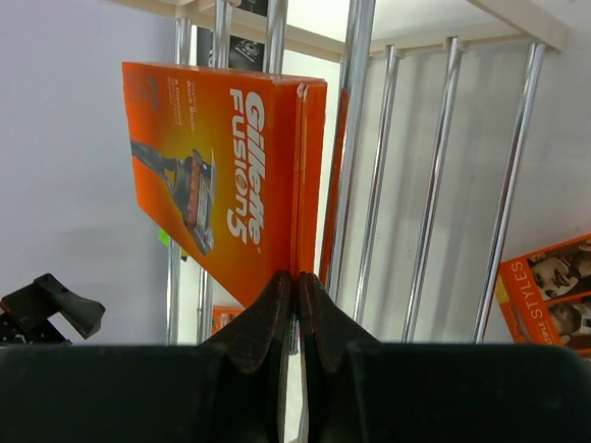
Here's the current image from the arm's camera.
the depth at point (95, 257)?
Answer:
796 mm
depth of point (532, 30)
Answer:
234 mm
Point (439, 405) nearer to the lens than point (585, 243)? True or false?
Answer:
true
farther from camera: point (317, 125) or point (162, 285)?
Answer:
point (162, 285)
How far does point (381, 389) lie from the point of view of this shot?
Answer:
33 mm
